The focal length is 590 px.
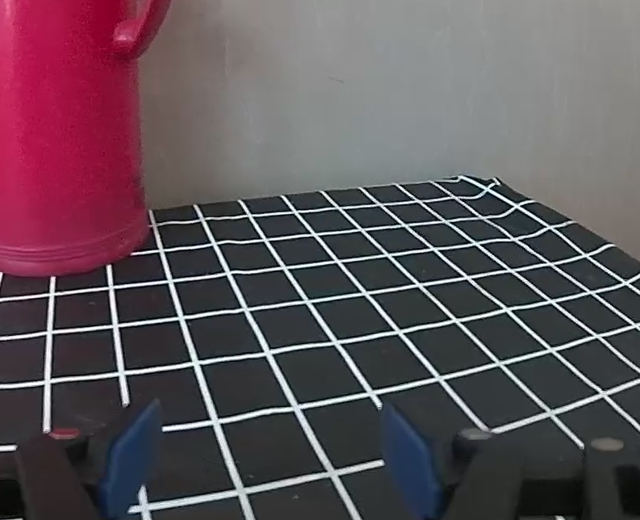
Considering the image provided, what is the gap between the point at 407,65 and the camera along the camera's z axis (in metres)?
0.54

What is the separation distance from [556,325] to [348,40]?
0.31 meters

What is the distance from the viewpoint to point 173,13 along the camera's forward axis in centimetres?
44.4

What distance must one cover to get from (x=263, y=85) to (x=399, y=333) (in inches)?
10.47

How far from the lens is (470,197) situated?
0.55 m

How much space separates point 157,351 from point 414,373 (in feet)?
0.44

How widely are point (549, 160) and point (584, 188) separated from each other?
3.19 inches

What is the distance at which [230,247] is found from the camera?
425 mm

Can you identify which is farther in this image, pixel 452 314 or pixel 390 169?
pixel 390 169

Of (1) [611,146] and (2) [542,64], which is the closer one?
(2) [542,64]

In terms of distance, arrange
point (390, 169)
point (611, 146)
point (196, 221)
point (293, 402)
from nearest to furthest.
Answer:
point (293, 402) < point (196, 221) < point (390, 169) < point (611, 146)

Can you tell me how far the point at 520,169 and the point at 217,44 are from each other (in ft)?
1.18

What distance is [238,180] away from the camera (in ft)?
1.72

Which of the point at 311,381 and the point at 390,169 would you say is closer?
the point at 311,381

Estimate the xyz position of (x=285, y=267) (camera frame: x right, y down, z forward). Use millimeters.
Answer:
(-23, 5, 401)

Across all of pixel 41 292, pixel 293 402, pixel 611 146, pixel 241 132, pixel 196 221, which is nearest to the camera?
pixel 293 402

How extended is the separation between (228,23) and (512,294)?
1.004 ft

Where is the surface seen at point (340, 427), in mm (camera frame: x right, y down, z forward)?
(10, 75, 262)

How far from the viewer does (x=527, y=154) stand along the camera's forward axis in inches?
24.99

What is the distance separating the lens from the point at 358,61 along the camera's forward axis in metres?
0.52

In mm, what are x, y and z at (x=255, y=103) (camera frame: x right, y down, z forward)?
(-54, -134, 502)

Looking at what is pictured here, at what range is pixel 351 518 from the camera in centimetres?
21.3

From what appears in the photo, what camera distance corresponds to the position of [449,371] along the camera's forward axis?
0.996ft
